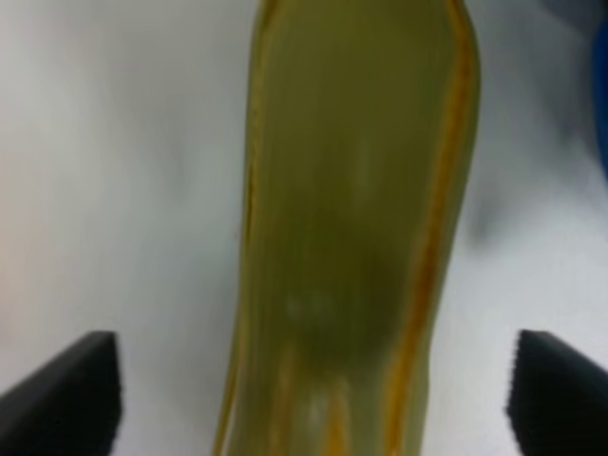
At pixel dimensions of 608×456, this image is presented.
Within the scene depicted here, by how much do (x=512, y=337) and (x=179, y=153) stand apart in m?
0.107

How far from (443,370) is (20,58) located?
0.150 m

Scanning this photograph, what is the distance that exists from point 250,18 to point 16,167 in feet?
0.275

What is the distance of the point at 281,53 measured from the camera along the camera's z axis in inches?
5.28

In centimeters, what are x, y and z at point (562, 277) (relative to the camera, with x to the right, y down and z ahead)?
(6.9, 1.3, 15.6)

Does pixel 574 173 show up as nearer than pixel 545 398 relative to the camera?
No

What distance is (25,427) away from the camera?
79 millimetres

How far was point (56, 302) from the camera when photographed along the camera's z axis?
18.4 cm

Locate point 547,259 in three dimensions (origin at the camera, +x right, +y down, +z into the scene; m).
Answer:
(0.064, 0.008, 0.156)

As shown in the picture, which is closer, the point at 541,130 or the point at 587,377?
the point at 587,377

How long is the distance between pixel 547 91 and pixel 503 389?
3.28 inches

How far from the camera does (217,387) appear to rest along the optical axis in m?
0.183

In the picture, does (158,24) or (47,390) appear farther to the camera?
(158,24)

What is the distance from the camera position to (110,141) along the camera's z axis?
0.167 metres

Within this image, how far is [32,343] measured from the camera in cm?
19.0

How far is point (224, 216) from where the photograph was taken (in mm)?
167

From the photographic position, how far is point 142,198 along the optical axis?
0.558ft
